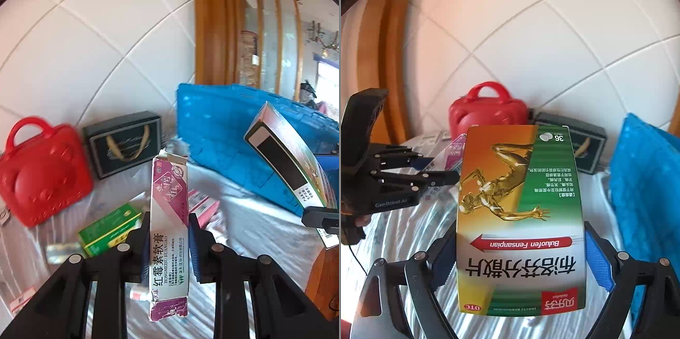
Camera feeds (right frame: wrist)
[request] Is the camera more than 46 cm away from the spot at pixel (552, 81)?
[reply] Yes.
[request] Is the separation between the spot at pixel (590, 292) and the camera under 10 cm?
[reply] No.
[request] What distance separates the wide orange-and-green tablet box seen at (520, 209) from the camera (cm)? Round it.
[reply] 10
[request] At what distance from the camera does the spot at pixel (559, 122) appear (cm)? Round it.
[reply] 55
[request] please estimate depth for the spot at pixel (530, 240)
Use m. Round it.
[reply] 0.09
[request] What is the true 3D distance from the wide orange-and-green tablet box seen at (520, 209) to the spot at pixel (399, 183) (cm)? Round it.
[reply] 12
